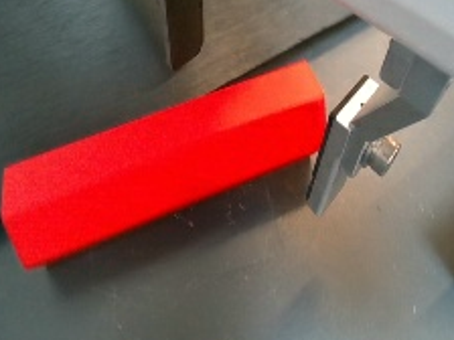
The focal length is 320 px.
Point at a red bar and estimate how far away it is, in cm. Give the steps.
Position in the image: (61, 201)
Endpoints: (4, 224), (323, 101)
Size in pixels = √((323 − 4)² + (224 − 101)²) = 342 px
Actual size ≈ 14.7 cm
Distance = focal length × actual size / size in pixels = 320 × 14.7 / 342 = 13.8 cm
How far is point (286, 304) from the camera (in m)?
0.146
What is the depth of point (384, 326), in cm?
14.0
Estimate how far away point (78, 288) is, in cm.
15.1
